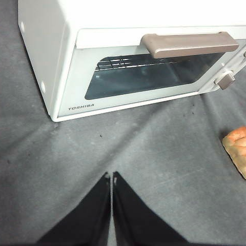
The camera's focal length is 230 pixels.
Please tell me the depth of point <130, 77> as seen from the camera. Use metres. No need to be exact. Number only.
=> 0.44
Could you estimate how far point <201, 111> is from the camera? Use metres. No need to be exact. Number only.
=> 0.51
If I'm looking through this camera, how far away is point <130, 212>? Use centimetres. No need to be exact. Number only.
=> 8
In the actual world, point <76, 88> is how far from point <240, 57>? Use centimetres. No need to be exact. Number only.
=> 30
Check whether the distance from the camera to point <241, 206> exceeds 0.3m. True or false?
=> true
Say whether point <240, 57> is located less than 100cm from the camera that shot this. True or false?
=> true
